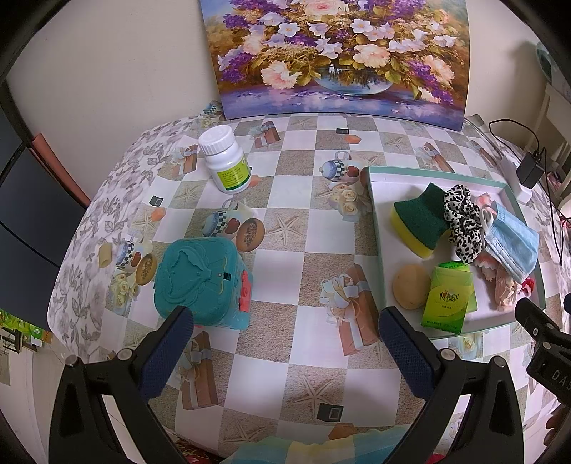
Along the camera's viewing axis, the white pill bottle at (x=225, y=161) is 11 inches out.
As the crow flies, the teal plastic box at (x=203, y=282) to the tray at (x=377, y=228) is 8 inches.
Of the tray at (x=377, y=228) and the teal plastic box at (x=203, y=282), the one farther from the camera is the tray.
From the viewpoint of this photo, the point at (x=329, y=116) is 16 inches away.
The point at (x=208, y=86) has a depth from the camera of 19 inches.
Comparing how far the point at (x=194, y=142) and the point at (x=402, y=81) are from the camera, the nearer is the point at (x=402, y=81).
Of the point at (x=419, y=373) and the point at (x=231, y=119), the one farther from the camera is the point at (x=231, y=119).
